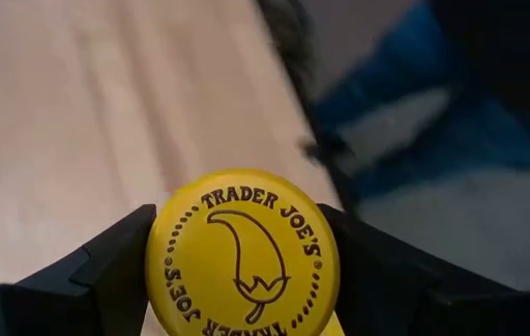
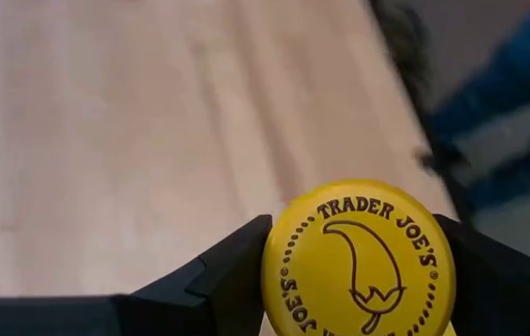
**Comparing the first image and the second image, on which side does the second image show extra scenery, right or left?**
Left

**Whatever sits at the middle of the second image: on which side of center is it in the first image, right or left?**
Left

